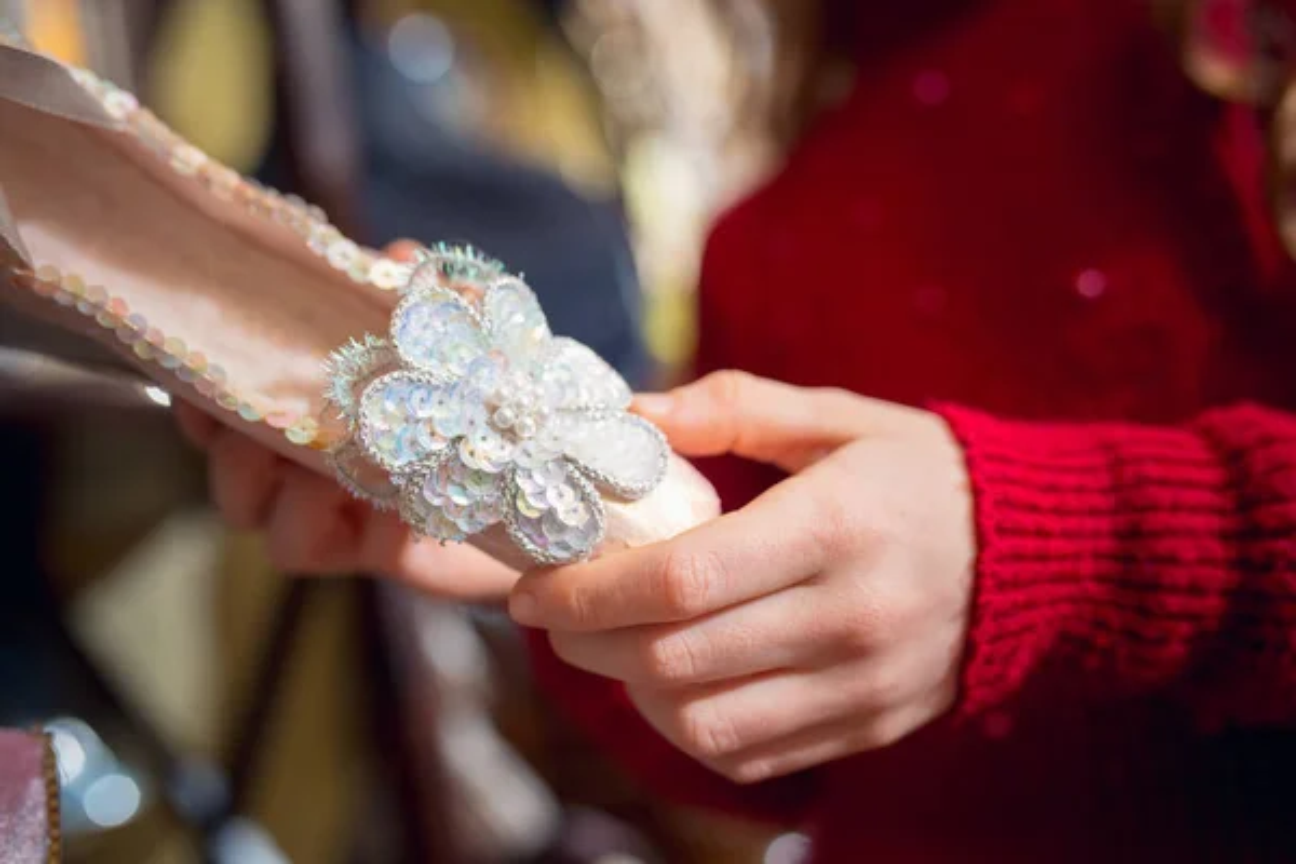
What's the minimum gripper opening that fits around the beaded flower decoration?
Options: 4.1 centimetres | 7.0 centimetres | 2.3 centimetres | 1.4 centimetres
Answer: 7.0 centimetres
Say the depth of the beaded flower decoration.
Options: 51.0 centimetres | 35.6 centimetres | 73.2 centimetres | 105.0 centimetres
Answer: 35.6 centimetres
